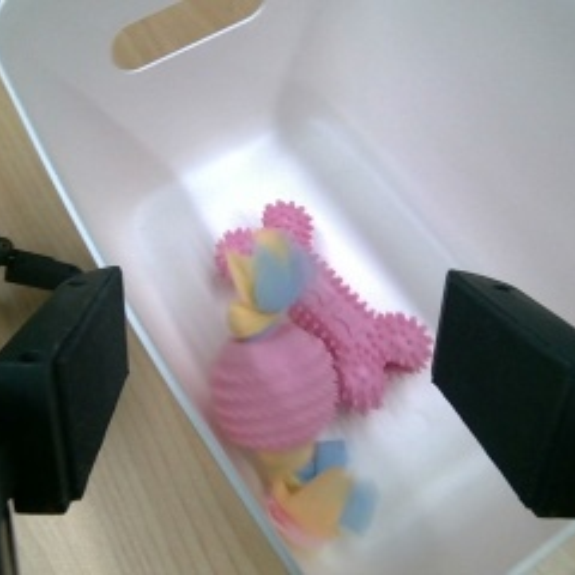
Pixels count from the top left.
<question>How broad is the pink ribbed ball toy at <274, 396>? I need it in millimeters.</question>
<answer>56 mm.</answer>
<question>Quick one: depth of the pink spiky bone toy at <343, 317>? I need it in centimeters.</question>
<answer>24.9 cm.</answer>
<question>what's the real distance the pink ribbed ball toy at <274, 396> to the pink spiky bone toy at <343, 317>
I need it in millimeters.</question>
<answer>55 mm.</answer>
